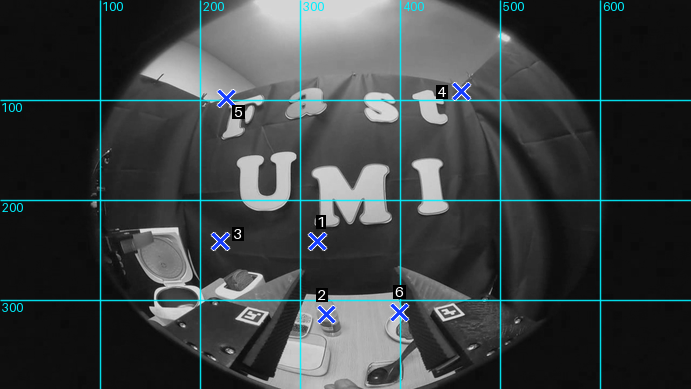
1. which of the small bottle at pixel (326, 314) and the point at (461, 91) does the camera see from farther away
the point at (461, 91)
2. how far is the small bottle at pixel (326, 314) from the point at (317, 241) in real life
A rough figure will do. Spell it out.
forty-one centimetres
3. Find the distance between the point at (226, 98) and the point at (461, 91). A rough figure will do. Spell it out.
one hundred fifty-four centimetres
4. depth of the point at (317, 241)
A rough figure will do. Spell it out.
seventy-four centimetres
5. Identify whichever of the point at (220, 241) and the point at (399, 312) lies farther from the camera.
the point at (220, 241)
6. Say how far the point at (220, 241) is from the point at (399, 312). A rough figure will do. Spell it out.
ninety-two centimetres
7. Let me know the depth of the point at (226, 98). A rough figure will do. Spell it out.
seventy-three centimetres
